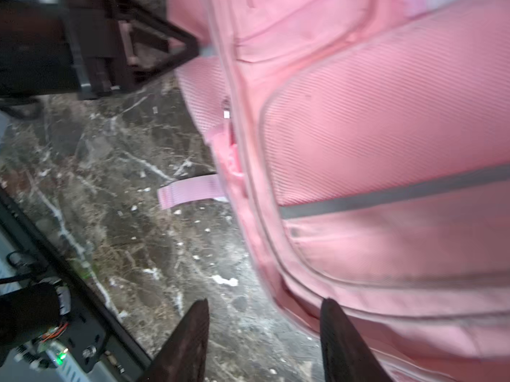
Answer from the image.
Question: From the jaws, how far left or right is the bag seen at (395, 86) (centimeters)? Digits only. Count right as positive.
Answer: 9.0

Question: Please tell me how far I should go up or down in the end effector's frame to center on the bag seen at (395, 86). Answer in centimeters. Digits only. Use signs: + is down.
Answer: -6.4

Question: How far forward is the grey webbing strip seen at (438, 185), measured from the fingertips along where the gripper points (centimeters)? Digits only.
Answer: 6.5

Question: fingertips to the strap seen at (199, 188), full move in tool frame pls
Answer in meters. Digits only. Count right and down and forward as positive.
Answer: (-0.072, 0.055, 0.188)

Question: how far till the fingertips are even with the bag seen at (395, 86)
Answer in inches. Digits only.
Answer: 4.1

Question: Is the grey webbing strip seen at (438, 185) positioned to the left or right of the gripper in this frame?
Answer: right

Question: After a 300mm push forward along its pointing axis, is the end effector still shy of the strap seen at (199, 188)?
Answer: nope

